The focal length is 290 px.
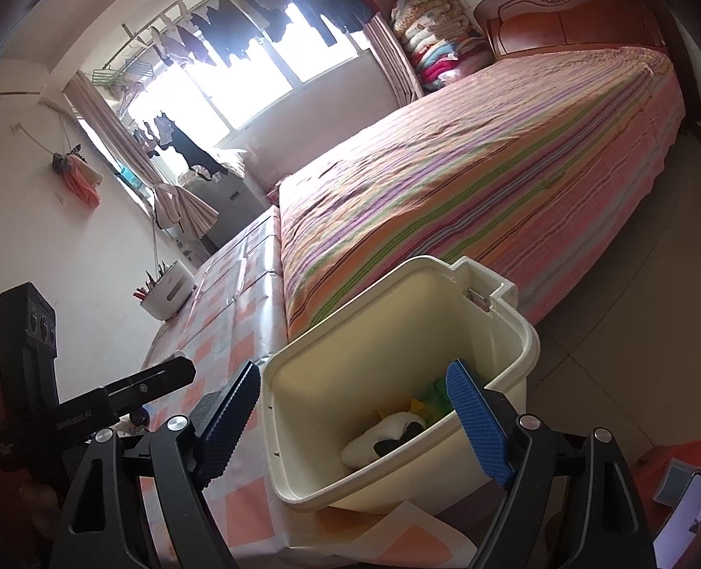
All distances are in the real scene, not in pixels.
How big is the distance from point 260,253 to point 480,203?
51.0 cm

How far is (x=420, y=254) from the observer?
38.8 cm

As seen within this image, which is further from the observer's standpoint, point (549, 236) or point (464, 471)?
point (549, 236)

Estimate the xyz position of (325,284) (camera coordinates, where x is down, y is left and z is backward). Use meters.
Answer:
(0.000, 0.033, -0.384)

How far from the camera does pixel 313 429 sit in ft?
0.890

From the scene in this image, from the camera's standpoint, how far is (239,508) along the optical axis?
16.9 centimetres

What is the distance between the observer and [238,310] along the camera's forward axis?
1.580 feet

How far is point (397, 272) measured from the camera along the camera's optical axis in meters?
0.283

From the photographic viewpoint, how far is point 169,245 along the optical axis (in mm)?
1578

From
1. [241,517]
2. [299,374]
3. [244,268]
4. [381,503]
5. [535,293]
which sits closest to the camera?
[241,517]

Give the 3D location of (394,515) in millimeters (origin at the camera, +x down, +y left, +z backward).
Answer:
(197, -37, -182)

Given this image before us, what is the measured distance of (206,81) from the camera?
6.473 ft

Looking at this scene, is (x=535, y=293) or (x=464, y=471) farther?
(x=535, y=293)

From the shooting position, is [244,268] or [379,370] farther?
[244,268]

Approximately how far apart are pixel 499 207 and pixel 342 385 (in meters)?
0.346

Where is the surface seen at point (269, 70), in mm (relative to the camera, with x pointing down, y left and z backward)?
(-2104, 787, -2113)

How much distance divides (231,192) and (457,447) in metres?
2.284

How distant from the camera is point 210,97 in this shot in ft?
6.799

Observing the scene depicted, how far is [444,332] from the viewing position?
298mm

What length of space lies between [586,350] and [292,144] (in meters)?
2.761

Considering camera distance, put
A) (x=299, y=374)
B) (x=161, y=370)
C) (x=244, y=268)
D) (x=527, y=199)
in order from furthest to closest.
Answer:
1. (x=244, y=268)
2. (x=527, y=199)
3. (x=299, y=374)
4. (x=161, y=370)

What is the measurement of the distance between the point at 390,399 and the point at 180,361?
0.267 meters

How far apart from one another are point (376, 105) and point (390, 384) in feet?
9.553
